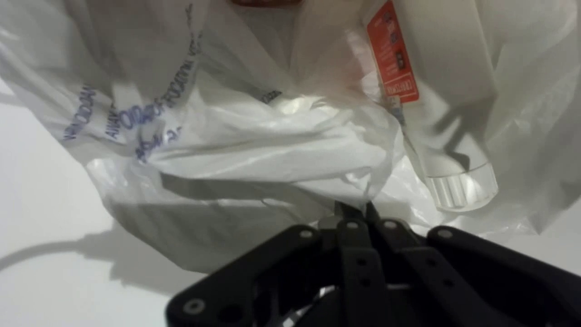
does the point at [462, 100] exceed 0.2 m in distance from the camera Answer: no
does the point at [418, 265] exceed 0.07 m in distance from the camera Answer: yes
does the point at [351, 287] exceed 0.05 m in distance from the camera Answer: yes
does the point at [327, 296] exceed 0.23 m in distance from the camera Answer: no
does the point at [433, 206] exceed 0.09 m in distance from the camera Answer: yes
